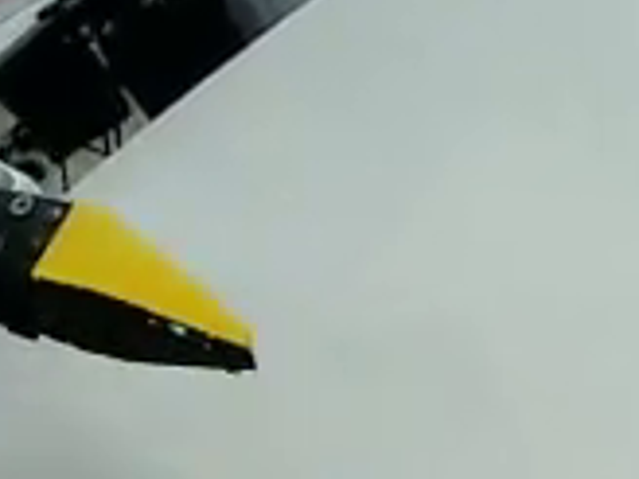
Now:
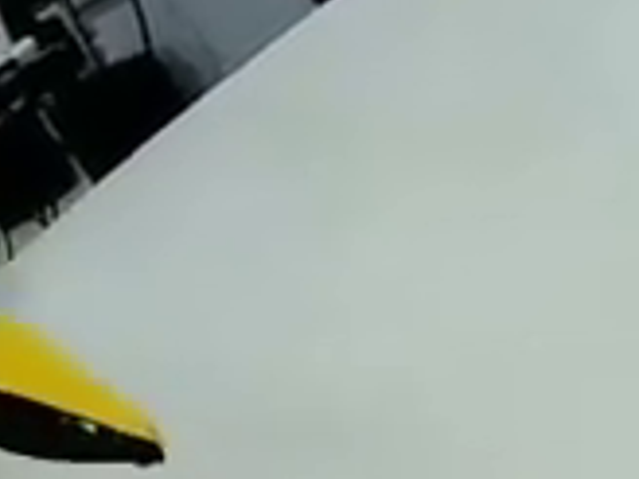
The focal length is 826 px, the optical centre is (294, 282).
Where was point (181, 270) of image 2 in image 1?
[251, 195]
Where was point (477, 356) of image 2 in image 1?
[565, 287]
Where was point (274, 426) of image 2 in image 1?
[353, 352]
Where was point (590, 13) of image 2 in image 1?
out of view
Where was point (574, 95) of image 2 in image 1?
out of view
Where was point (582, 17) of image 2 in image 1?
out of view
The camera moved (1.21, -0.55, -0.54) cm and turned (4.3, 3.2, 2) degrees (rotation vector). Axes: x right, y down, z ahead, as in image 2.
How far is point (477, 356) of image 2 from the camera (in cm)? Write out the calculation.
In image 1: (565, 287)
Lens distortion: too large to triangulate
Depth by eye ≈ 24.3 cm
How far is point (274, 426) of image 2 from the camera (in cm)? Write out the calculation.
In image 1: (353, 352)
Lens distortion: small
Without the rotation = (353, 352) rotated by (-4.3, -3.2, -2) degrees = (311, 413)
Shift in x = 311 - 274 = 37 px
Pixels from centre = 311 - 294 = 17 px
Depth = (focal length * move right - pixels from centre * move ahead) / shift = (826 * 1.21 - 17 * (-0.54)) / 37 = (999.46 - (-9.18)) / 37 = 1008.64 / 37 = 27.3 cm
